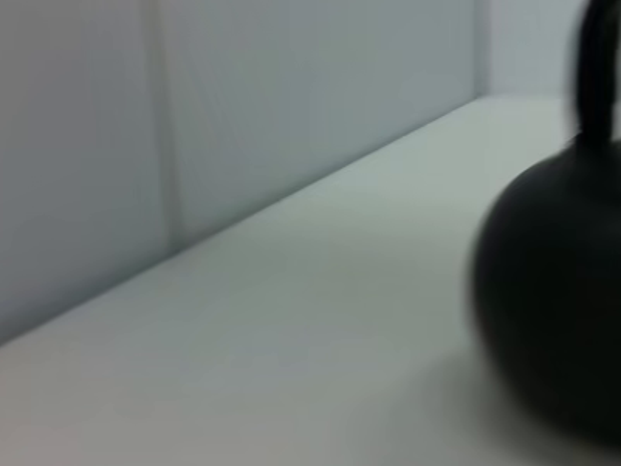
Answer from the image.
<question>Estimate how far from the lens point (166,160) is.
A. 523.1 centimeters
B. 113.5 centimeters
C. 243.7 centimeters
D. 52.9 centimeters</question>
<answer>D. 52.9 centimeters</answer>
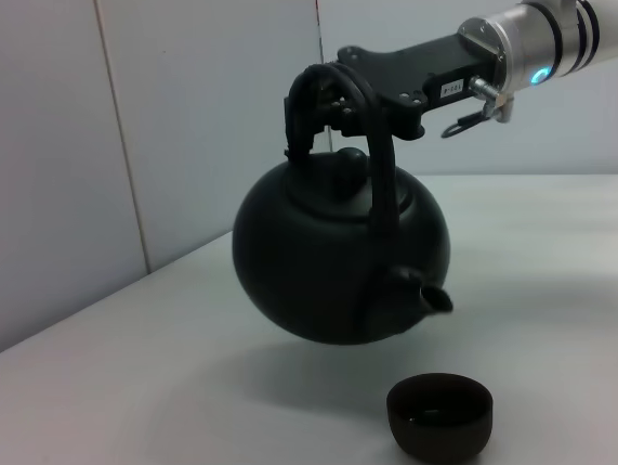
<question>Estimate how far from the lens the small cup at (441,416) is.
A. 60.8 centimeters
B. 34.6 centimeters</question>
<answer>B. 34.6 centimeters</answer>
